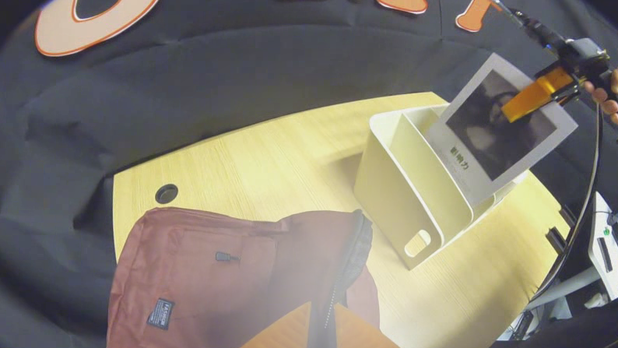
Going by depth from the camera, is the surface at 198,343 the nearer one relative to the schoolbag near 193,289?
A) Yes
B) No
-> A)
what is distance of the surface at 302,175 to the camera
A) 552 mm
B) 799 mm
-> A)
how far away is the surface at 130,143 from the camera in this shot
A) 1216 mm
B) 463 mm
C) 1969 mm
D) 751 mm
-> B)
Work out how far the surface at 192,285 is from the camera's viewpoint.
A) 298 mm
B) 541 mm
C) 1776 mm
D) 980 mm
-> A)
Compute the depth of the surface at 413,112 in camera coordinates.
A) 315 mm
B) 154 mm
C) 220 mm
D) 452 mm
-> D)
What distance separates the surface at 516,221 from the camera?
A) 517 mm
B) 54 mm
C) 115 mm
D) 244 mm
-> A)
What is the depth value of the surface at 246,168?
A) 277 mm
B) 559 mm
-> B)
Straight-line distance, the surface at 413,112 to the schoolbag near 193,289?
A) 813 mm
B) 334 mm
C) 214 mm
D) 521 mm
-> D)
